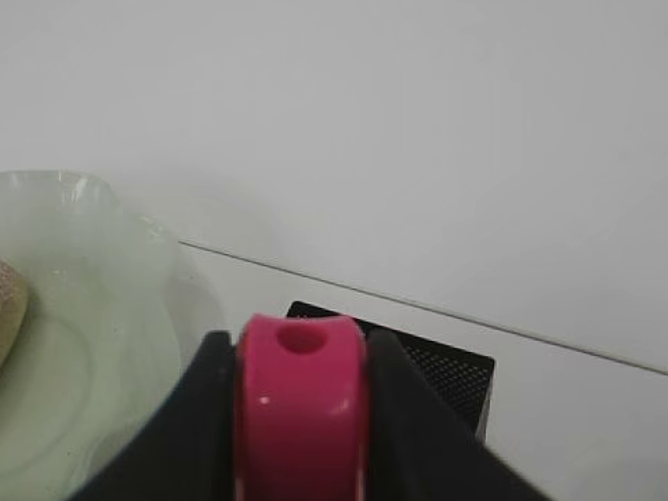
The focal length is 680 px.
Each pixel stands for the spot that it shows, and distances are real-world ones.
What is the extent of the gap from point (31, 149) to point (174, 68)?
0.121 metres

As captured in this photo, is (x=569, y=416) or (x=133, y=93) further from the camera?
(x=133, y=93)

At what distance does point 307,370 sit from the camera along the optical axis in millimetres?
95

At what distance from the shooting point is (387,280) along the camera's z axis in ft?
1.228

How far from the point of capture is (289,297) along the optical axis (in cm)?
37.5

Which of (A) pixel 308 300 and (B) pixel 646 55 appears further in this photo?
(B) pixel 646 55

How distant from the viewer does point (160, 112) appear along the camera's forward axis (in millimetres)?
480

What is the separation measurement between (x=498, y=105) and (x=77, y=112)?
30.1 cm

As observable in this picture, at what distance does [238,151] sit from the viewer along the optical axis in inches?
17.60

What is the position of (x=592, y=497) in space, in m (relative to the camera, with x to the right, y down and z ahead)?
(0.108, 0.103, 0.299)

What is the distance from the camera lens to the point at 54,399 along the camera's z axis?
0.352 metres

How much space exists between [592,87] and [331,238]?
0.652 ft

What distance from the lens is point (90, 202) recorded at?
1.218 ft

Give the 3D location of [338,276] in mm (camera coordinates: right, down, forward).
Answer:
(3, 15, 380)

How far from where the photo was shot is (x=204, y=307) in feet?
1.241

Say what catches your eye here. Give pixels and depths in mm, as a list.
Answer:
- pink sharpener [298,434]: 93 mm
- pen holder [449,377]: 236 mm

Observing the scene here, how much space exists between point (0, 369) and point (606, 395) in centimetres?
30.7

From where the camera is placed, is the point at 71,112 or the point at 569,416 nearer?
the point at 569,416
